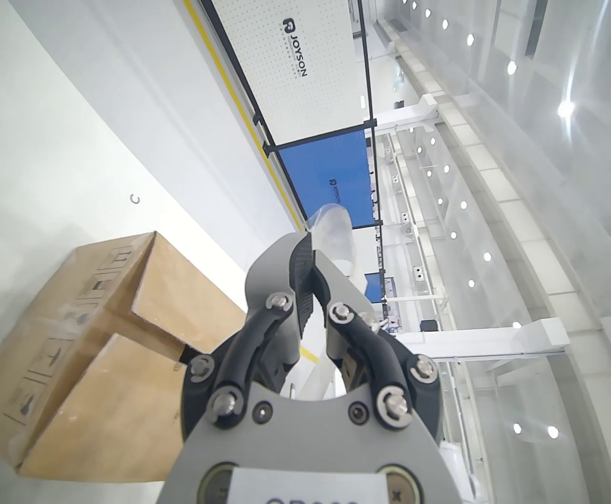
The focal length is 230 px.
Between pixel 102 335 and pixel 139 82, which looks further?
pixel 139 82

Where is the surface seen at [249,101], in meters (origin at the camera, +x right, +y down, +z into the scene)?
(-0.612, -1.452, 2.157)

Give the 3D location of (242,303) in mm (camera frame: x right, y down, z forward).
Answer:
(-212, 159, 693)

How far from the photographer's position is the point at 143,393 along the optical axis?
21.2 centimetres

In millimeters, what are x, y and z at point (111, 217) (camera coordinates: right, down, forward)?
(-337, -58, 367)

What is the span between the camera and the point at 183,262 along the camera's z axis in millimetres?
299

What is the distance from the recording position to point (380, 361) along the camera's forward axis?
2.77 inches

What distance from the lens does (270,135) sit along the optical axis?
91.17 inches

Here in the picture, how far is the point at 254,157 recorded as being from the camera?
2.177 meters

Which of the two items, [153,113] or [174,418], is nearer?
[174,418]

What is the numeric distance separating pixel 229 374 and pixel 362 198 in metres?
2.956

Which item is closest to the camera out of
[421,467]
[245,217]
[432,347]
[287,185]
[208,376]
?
[421,467]

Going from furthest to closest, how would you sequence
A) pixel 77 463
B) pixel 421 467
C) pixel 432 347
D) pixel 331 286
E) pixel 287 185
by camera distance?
pixel 432 347 > pixel 287 185 > pixel 77 463 > pixel 331 286 > pixel 421 467

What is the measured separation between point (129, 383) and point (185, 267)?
0.143 metres

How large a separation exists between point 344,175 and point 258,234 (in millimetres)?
1236

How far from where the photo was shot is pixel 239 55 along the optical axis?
1772 mm

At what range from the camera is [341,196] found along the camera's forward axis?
9.455 feet

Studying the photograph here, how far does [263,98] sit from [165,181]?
4.456ft

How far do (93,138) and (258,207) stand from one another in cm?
184.4

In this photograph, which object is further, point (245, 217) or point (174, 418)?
point (245, 217)

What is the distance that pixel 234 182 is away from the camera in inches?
71.32

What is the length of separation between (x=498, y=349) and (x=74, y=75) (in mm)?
6790

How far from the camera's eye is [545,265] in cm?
431.5
